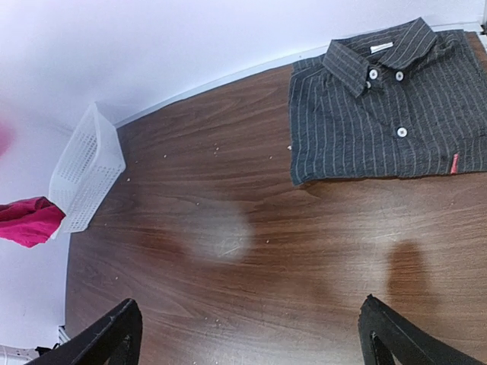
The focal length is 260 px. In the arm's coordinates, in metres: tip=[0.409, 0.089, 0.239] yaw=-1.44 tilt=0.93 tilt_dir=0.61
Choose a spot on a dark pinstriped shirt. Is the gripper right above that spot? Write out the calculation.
Dark pinstriped shirt: at (398, 110)
Going straight down, the gripper lands at: (352, 285)
Gap right in the image ≈ 0.093 m
Gap up in the image ≈ 0.188 m
Image right, in the arm's axes = (cos(yaw), sin(yaw)) = (cos(-1.44), sin(-1.44)) = (0.130, -0.991)
Image up, in the arm's axes = (-sin(yaw), cos(yaw)) = (0.991, 0.130)
Move = gap right * image right + gap up * image up = 0.093 * (0.130, -0.991) + 0.188 * (0.991, 0.130) = (0.198, -0.068) m
Target = tip + move = (0.409, 0.089) + (0.198, -0.068) = (0.607, 0.021) m
Distance to move = sqrt(0.198^2 + (-0.068)^2) = 0.209 m
Lined up (within 0.02 m)? 0.209 >= 0.02, so no
